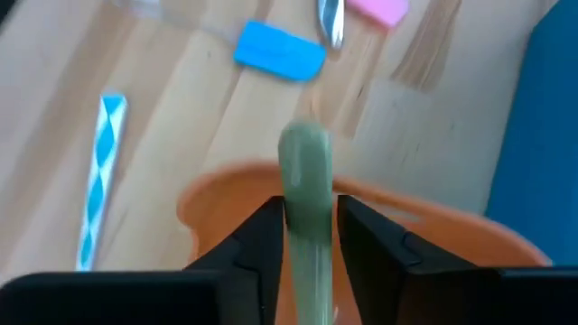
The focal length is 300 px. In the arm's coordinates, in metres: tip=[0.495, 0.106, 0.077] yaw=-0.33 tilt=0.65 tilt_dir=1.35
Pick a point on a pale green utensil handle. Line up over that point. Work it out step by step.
Pale green utensil handle: pixel (305, 194)
Spot straight below the gripper: (315, 209)
Offset right in the picture ≈ -0.003 m
Offset up in the picture ≈ 0.003 m
Picture right, in the arm's axes = (cos(yaw), sin(yaw)) = (cos(-0.33), sin(-0.33)) = (0.946, -0.324)
Picture up, in the arm's axes = (-sin(yaw), cos(yaw)) = (0.324, 0.946)
Move = offset right * picture right + offset up * picture up = -0.003 * (0.946, -0.324) + 0.003 * (0.324, 0.946) = (-0.002, 0.004) m
New position = tip + move = (0.495, 0.106) + (-0.002, 0.004) = (0.493, 0.110) m
Length of the move = sqrt((-0.002)^2 + 0.004^2) = 0.004 m
Already lined up (within 0.02 m)? 0.004 < 0.02, so yes
